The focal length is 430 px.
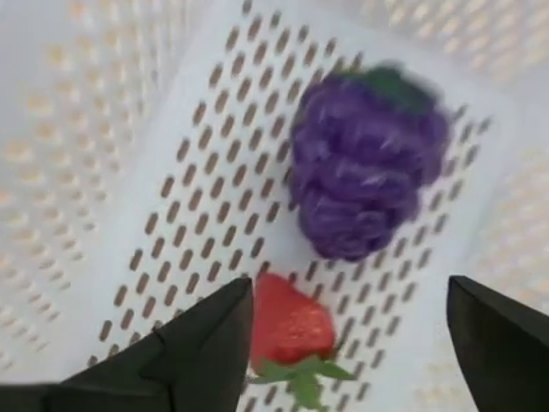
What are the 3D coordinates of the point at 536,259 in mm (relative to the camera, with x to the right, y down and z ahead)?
(108, 22, 169)

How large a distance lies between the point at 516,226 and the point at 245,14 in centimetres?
13.3

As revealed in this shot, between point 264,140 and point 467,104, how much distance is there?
3.15 inches

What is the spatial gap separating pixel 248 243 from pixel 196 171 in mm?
32

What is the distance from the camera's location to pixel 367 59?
160 millimetres

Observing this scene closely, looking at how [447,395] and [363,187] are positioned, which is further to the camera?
[447,395]

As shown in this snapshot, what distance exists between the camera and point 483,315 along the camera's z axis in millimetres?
82

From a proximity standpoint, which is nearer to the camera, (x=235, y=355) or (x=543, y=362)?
(x=543, y=362)

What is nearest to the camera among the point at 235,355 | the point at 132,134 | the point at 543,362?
the point at 543,362

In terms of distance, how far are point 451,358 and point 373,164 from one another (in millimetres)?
96

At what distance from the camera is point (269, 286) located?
0.152m

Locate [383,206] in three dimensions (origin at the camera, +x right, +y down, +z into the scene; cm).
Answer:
(3.4, 0.0, 13.3)

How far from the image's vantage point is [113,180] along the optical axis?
15.8 centimetres

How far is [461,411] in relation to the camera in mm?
170

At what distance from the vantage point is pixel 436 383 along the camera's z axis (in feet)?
0.554

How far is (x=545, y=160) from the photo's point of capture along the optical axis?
0.167 metres

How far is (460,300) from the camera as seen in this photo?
0.092 metres

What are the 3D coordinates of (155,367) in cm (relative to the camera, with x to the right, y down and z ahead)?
(-1.7, 2.3, 6.1)

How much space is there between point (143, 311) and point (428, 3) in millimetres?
157

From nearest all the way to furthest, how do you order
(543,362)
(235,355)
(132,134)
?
1. (543,362)
2. (235,355)
3. (132,134)

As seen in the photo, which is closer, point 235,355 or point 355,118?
point 235,355

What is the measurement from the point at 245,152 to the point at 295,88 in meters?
0.030

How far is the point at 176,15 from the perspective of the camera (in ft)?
0.513
